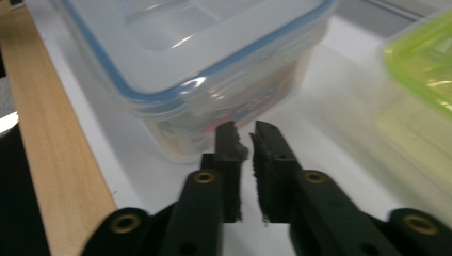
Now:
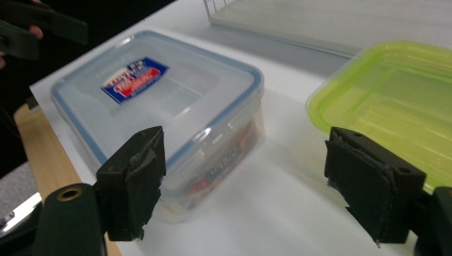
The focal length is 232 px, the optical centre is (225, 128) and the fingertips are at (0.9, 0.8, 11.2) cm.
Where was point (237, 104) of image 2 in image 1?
[301, 23]
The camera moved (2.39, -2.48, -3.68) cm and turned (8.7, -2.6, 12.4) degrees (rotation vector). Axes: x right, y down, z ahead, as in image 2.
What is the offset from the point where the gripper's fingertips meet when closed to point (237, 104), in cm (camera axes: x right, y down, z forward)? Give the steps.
In image 1: (301, 23)
Lens distortion: small
Corrected for the turn = (301, 23) rotated by (-8.7, 2.6, -12.4) degrees = (288, 48)
Parallax in y = 48 - 104 = -56 px
Pixels from centre = 48 - 128 = -80 px
Depth = (focal length * move down - pixels from centre * move ahead) / parallax = (232 * (-2.48) - (-80) * (-3.68)) / (-56) = (-575.36 - 294.4) / (-56) = -869.76 / (-56) = 15.5 cm
Right of the camera = (x - centre x) * depth / focal length = (237 - 225) * 15.5 / 232 = 0.8 cm
Down from the camera = (y - centre y) * depth / focal length = (104 - 128) * 15.5 / 232 = -1.6 cm
From the fingertips = (right, down, depth) - fingertips = (0.8, -1.6, 15.5) - (0.9, 0.8, 11.2) = (-0.1, -2.4, 4.3) cm
Between the fingers? no
